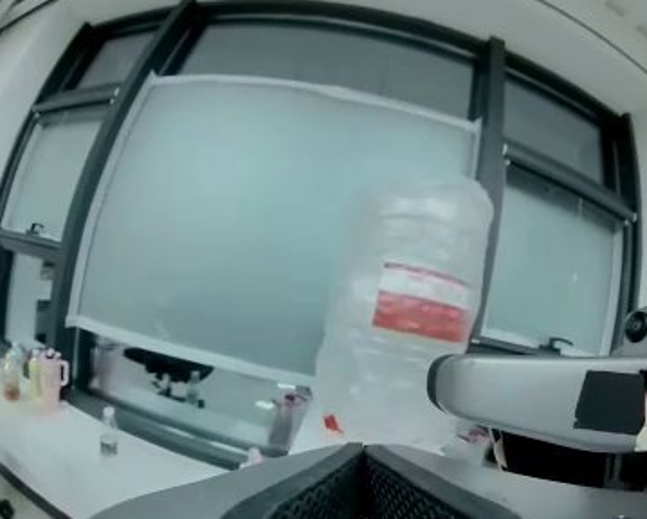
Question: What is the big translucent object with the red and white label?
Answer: It looks like a large plastic bottle or a clear plastic package.

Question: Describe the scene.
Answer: The camera looks up at a wide, dark-framed window with frosted covering on its panes, above a white counter. A large translucent plastic item with a red and white label stands in front of the window, and several bottles sit on the counter at the left. Part of a grey robot arm reaches in from the right, and a dark textured gripper shows at the bottom.

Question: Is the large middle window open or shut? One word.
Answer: Shut

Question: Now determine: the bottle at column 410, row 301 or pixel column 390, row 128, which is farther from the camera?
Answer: Pixel column 390, row 128.

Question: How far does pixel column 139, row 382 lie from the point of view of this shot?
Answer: ~107.8 centimeters.

